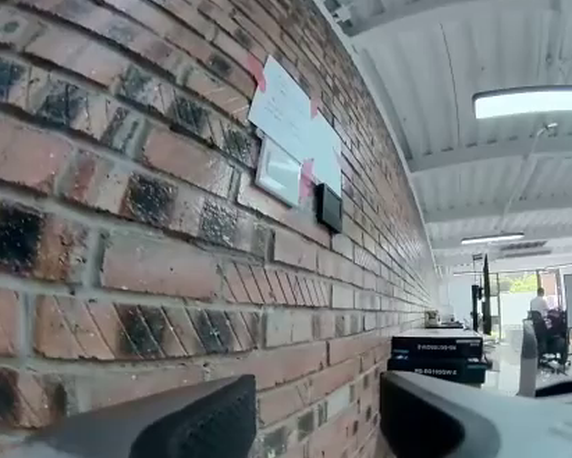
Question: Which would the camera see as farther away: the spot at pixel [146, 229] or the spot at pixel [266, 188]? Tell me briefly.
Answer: the spot at pixel [266, 188]

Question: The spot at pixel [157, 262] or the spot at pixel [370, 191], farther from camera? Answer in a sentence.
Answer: It would be the spot at pixel [370, 191].

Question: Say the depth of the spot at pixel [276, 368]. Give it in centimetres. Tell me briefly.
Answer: About 25.6 cm.

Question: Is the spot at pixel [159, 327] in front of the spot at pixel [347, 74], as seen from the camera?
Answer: Yes.

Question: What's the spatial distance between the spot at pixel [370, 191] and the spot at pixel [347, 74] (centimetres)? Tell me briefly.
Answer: 54.6 cm

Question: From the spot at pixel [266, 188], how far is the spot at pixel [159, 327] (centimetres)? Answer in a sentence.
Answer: They're about 22.0 cm apart.

